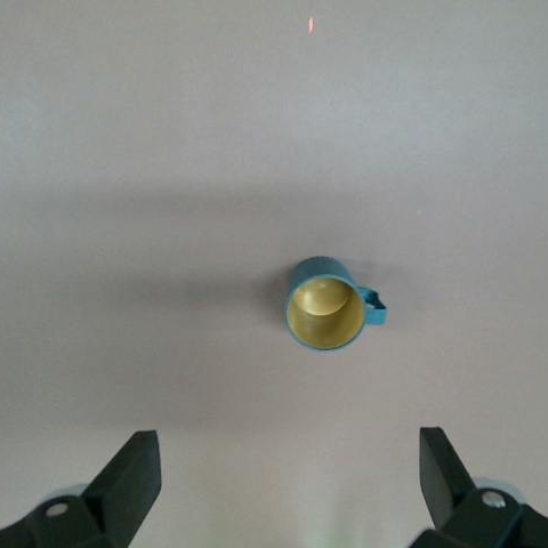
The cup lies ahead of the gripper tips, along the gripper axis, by 36.9 centimeters.
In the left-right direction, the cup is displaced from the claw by 2.8 centimeters to the right.
